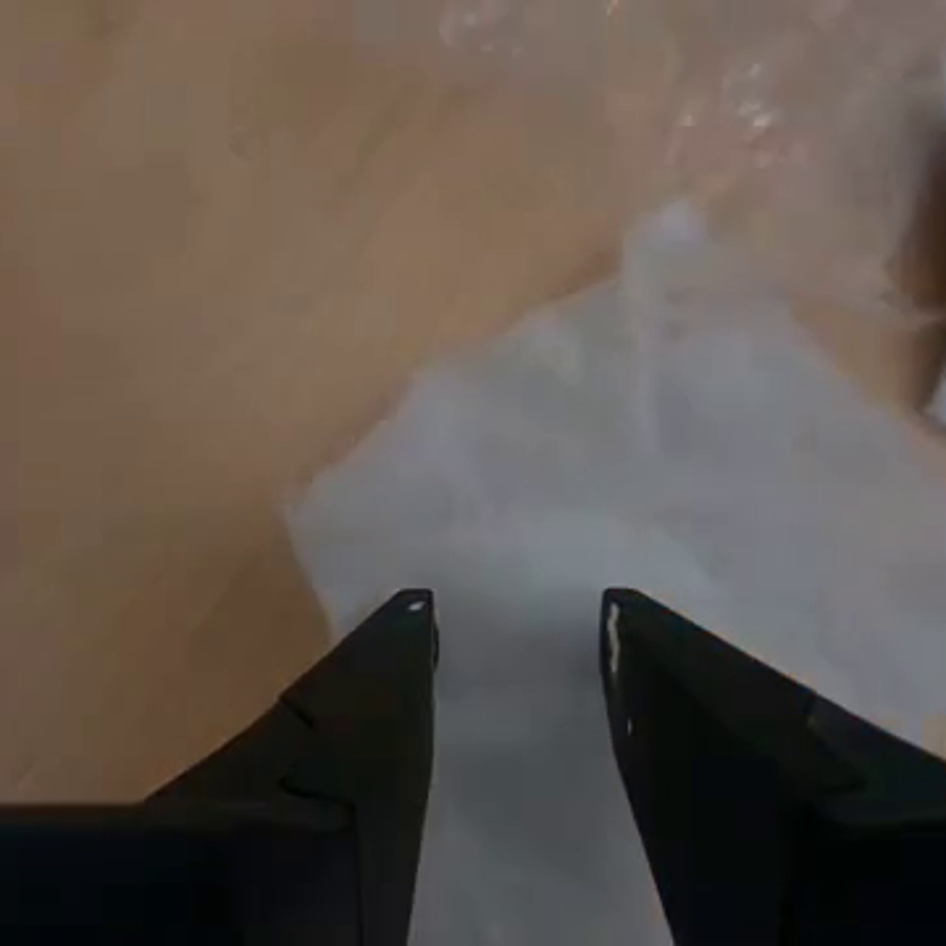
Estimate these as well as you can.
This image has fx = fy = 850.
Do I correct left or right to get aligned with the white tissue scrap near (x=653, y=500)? Pretty sure it's right.
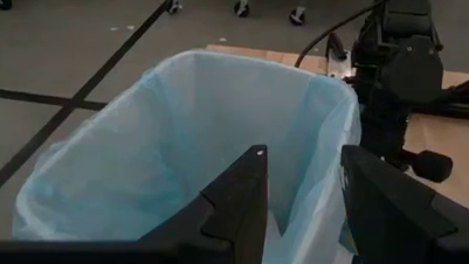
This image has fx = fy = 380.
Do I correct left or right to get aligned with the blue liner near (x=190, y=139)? Pretty sure it's left.
